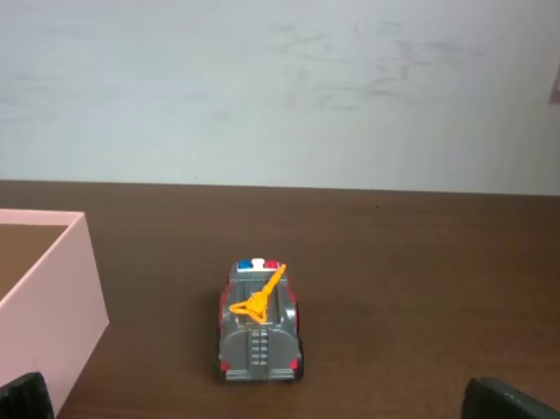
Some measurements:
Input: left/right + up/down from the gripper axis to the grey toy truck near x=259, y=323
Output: left: 2 mm / down: 92 mm
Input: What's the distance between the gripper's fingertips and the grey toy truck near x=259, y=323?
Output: 180 mm
